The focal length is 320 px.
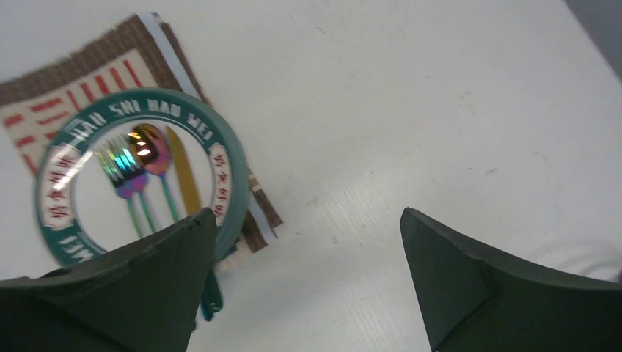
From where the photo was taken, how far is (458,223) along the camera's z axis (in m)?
0.355

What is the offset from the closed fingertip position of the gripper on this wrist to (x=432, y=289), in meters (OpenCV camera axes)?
(0.045, 0.022, -0.036)

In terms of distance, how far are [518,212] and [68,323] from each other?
412mm

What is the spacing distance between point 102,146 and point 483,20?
0.470m

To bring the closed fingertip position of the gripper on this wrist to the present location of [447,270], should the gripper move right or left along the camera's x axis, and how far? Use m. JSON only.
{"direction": "right", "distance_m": 0.045}

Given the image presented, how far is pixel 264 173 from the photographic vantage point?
1.165ft

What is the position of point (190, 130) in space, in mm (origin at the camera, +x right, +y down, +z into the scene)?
(-130, -52, 338)

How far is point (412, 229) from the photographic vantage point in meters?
0.136

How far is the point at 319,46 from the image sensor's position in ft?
1.242

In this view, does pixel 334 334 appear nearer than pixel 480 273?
No

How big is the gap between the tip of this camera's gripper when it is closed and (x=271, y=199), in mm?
207

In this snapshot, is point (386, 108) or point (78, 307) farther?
point (386, 108)

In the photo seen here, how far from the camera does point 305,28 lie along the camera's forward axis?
0.381 metres

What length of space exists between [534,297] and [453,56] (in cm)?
38.6

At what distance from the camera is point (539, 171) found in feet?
1.203

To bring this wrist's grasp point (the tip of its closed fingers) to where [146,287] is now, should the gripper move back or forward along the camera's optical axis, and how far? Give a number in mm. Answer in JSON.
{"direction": "back", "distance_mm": 62}

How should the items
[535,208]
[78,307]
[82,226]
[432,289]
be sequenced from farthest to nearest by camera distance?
[535,208], [82,226], [432,289], [78,307]

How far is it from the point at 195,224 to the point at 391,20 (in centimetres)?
36.7

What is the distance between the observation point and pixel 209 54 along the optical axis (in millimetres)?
373

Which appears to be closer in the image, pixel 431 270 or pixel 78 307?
pixel 78 307

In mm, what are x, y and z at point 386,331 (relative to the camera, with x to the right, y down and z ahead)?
(81, 164, 338)

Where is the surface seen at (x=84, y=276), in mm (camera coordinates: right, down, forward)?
(-51, 22, 71)

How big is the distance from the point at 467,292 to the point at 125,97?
0.364 metres

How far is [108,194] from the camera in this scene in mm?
332

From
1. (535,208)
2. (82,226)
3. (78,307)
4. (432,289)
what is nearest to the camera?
(78,307)

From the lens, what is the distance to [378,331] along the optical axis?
0.338 metres

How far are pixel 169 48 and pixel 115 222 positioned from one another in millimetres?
204
